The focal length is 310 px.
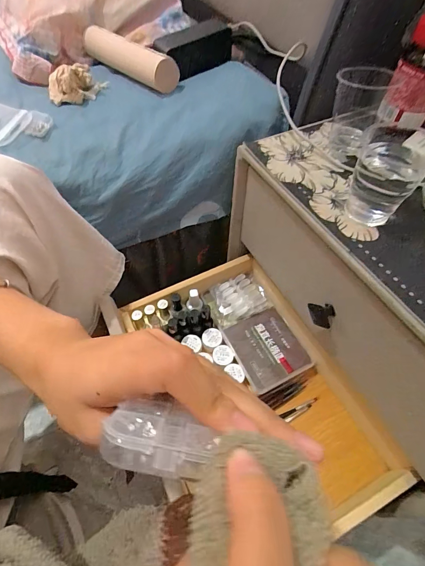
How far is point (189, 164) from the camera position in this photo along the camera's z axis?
1.534ft

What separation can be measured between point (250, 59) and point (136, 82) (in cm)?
21.5

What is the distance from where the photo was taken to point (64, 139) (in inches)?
17.10

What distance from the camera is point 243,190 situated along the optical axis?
460mm

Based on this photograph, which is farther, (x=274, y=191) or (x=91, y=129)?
(x=91, y=129)

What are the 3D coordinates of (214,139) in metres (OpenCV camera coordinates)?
(0.002, -0.213, 0.464)

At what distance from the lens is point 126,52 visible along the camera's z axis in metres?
0.508

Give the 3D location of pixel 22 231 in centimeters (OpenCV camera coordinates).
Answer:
(-20.3, -5.6, 32.7)

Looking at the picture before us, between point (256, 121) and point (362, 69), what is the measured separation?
0.538 ft

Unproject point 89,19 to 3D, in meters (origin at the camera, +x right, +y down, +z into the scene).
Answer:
(-0.210, -0.453, 0.528)

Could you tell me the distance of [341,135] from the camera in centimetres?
40.7

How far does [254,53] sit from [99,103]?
297mm

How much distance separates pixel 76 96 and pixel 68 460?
0.625m

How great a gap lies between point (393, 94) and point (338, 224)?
0.201 meters

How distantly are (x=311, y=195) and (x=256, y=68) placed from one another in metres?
0.381

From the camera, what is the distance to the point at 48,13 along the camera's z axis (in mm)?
498

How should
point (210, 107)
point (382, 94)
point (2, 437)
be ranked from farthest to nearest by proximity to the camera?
point (210, 107) → point (382, 94) → point (2, 437)

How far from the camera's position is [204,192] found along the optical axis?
1.667 ft

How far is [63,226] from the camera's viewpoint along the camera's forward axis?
0.387m

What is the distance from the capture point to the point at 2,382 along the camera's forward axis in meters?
0.344

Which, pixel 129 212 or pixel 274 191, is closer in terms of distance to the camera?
pixel 274 191

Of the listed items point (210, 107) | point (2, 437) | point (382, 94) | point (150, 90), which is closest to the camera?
point (2, 437)
